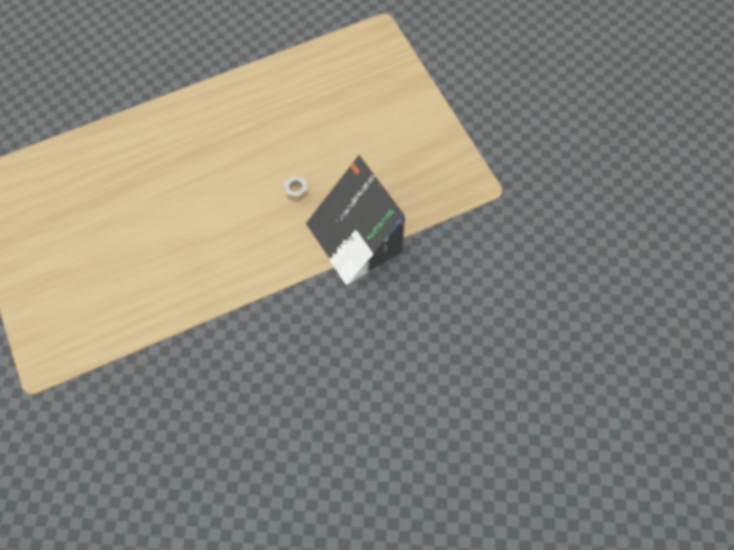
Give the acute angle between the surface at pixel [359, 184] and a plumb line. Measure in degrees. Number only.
41
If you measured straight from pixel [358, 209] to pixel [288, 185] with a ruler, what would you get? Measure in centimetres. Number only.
8.2
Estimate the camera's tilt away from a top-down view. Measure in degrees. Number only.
25
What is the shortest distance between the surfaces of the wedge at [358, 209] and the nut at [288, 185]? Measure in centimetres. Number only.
2.2
